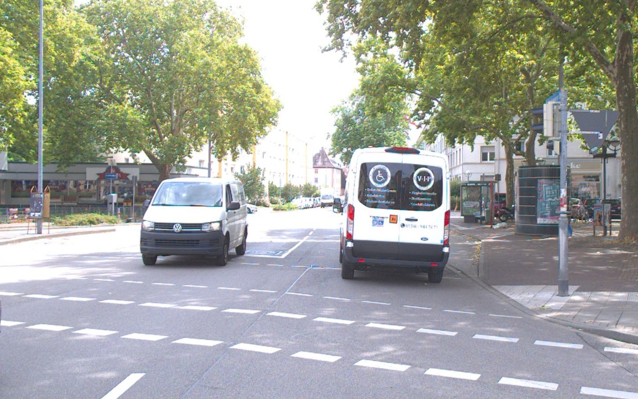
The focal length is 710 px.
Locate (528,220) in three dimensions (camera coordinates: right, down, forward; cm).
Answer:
(860, 81, 2862)

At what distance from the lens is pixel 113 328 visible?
836 centimetres

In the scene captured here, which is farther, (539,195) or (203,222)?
(539,195)

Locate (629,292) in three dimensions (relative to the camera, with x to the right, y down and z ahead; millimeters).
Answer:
(5163, 1489, 11536)

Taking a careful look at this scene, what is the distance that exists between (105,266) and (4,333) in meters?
10.4

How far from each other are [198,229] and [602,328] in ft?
31.2

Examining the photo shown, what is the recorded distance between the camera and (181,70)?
5434 cm

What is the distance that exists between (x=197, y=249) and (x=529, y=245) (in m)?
12.0

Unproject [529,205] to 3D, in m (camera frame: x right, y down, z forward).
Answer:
(8.61, 0.24, 28.57)

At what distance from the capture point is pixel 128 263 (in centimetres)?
1686

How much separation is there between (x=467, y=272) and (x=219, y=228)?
226 inches

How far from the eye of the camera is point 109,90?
59483mm

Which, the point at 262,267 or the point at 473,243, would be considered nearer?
the point at 262,267

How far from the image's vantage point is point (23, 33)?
35.0 metres

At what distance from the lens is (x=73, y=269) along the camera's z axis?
15.5 m

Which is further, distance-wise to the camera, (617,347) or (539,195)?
(539,195)

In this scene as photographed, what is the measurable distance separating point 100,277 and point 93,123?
38.0 metres

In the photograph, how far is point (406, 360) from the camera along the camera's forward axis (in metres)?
6.87

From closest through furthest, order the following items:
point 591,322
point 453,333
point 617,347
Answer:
point 617,347, point 453,333, point 591,322

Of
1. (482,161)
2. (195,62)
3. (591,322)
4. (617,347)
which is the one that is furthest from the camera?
(482,161)

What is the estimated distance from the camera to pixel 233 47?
52.2 meters

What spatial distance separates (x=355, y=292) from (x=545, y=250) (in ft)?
33.9

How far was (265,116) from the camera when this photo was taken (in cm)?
5741
